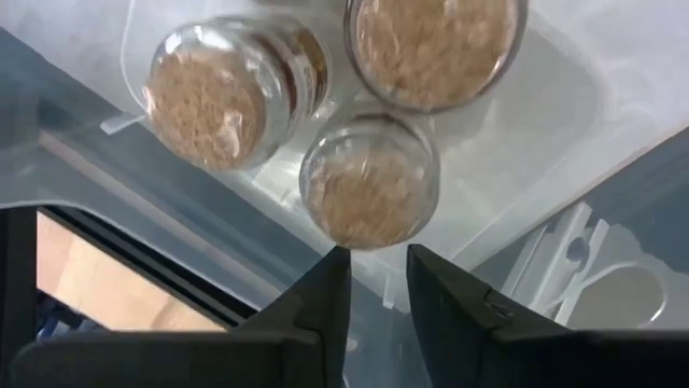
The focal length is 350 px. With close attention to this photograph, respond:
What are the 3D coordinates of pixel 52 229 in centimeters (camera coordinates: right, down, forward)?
(-19.7, 2.1, 23.0)

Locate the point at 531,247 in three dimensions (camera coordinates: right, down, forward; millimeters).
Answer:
(82, 22, 155)

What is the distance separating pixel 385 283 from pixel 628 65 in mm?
141

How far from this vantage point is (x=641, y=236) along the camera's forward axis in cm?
15.0

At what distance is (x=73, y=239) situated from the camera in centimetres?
23.2

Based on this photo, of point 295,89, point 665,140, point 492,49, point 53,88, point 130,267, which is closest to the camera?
point 492,49

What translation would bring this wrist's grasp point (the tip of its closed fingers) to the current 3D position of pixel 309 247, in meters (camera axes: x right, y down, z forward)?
(-0.031, 0.008, 0.079)

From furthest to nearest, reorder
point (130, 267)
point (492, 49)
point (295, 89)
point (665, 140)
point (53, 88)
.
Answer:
point (130, 267), point (53, 88), point (665, 140), point (295, 89), point (492, 49)

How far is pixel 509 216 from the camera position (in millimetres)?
157

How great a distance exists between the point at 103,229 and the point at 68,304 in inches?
5.47

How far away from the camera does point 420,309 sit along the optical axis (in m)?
0.090

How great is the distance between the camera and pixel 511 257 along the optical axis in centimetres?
16.2

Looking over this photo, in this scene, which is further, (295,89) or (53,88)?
(53,88)

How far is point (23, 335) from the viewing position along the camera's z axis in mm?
106

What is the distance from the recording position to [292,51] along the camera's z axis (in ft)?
0.330

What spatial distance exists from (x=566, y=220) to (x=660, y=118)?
49mm

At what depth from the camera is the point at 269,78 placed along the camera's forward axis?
0.087m

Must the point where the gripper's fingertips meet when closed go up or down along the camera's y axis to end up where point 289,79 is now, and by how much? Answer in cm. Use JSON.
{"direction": "up", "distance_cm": 5.1}

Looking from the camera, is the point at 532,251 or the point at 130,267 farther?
the point at 130,267

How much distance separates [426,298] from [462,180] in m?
0.082

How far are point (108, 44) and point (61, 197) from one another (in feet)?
0.228

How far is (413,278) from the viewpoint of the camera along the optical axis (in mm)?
96

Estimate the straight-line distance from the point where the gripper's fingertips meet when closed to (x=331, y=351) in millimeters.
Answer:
45

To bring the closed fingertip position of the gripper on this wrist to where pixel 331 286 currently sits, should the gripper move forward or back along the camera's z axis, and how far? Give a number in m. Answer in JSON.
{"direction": "back", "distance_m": 0.034}

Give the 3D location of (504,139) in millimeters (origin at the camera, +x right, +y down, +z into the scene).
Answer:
(63, -23, 140)

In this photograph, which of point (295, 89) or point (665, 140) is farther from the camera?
point (665, 140)

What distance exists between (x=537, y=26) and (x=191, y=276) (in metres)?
0.202
